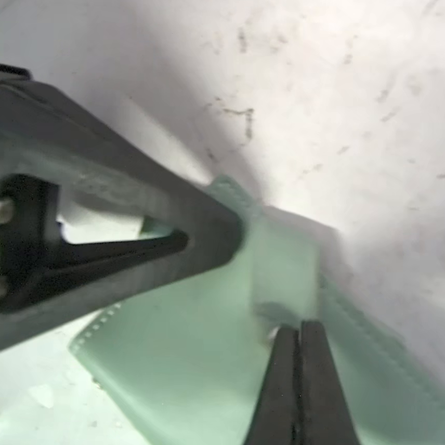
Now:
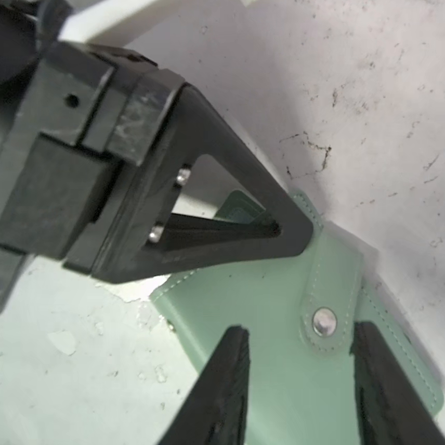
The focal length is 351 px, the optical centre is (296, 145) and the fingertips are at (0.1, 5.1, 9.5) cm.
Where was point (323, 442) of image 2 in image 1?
out of view
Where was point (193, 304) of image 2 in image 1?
[116, 353]
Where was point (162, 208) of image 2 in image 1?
out of view
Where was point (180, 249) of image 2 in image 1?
[44, 301]
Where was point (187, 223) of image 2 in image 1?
[80, 256]
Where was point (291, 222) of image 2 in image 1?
[201, 225]
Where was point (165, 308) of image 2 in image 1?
[86, 364]
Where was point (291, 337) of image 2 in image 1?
[244, 368]
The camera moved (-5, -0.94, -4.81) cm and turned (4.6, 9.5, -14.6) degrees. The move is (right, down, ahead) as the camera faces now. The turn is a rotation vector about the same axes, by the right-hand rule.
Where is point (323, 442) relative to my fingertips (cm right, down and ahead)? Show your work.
Same point in image 1: out of view, so can't triangulate
Depth by eye ≈ 14.8 cm
Right of the camera ≈ 1.2 cm
Down from the camera ≈ 11.7 cm
From the fingertips = (right, down, depth) − fingertips = (1.2, 11.7, 14.8) − (0.1, 5.1, 9.5) = (1.1, 6.6, 5.3) cm
Between the fingers? no
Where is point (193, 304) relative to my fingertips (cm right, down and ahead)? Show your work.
Same point in image 1: (116, 353)
Lens distortion: small
Corrected for the turn = (116, 353) rotated by (-4.6, -9.5, 14.6) degrees = (-39, 352)
Shift in x = -39 − 193 = -232 px
Pixels from centre = -39 − 296 = -335 px
Depth = (focal length × move right − pixels from centre × move ahead) / shift = (351 × (-5) − (-335) × (-4.81)) / (-232) = (-1755 − 1611.35) / (-232) = -3366.35 / (-232) = 14.5 cm
Right of the camera ≈ -4.2 cm
Down from the camera ≈ 6.1 cm
From the fingertips = (right, down, depth) − fingertips = (-4.2, 6.1, 14.5) − (0.1, 5.1, 9.5) = (-4.3, 1.0, 5.0) cm
Between the fingers? no
